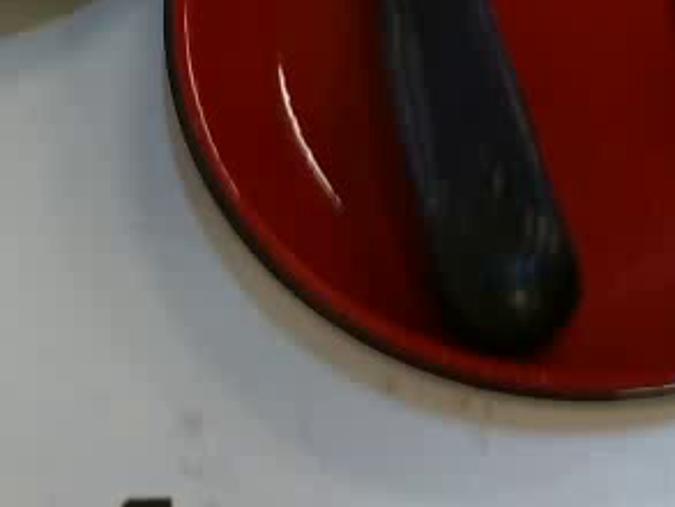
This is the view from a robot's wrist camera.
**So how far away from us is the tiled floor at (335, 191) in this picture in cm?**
I can't answer that: there isn't a tiled floor in the photo.

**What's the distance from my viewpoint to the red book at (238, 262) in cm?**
I can't tell, because I don't see any red book.

**Any eggplant in view? Reply YES or NO.**
YES

